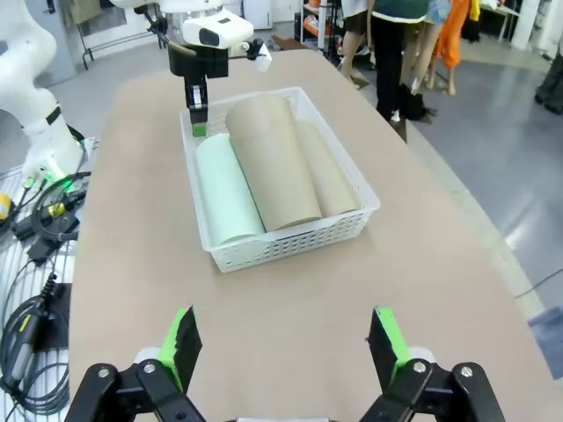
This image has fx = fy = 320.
**how far away is point [537, 178] from the camera in this shot
[1] 1.772 m
[2] 0.971 m**
1

**Does the gap between the lens and the mint cup at [224, 188] exceed 0.3 m?
[1] No
[2] Yes**
2

**Which is farther from the spot the photo was taken from, point [420, 113] or the basket at [290, 240]?
[1] point [420, 113]
[2] the basket at [290, 240]**
1

**Does point [524, 136] or point [70, 390] sit farther from the camera?
[1] point [70, 390]
[2] point [524, 136]**
2

**How far back from the lens is point [276, 209]?
[1] 0.514 m
[2] 0.338 m**
2

